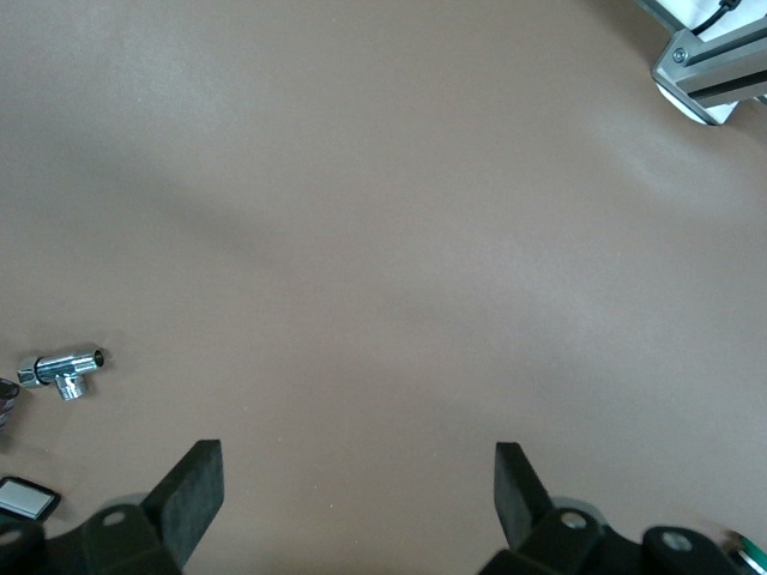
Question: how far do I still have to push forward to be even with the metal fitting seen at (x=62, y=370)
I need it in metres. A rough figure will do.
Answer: 0.21 metres

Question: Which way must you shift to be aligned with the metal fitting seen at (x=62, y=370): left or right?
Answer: Left

